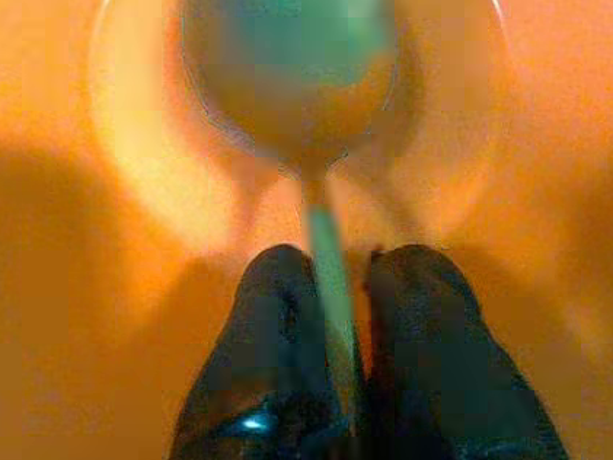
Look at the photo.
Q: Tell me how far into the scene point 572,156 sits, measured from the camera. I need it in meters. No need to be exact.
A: It's roughly 0.11 m from the lens.
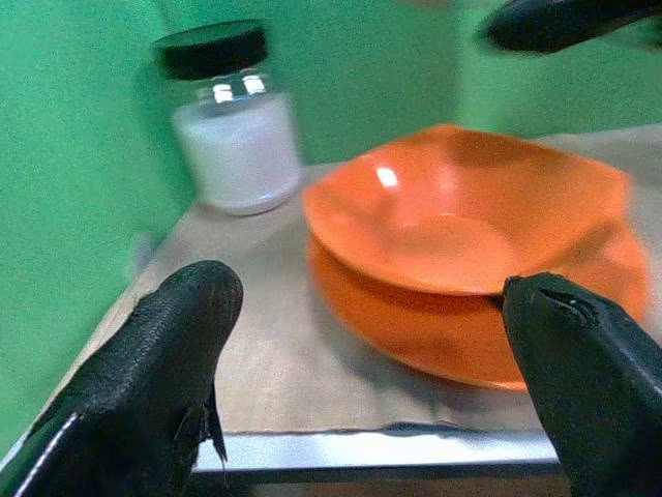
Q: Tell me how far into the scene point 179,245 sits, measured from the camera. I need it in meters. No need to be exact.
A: It's roughly 0.37 m from the lens.
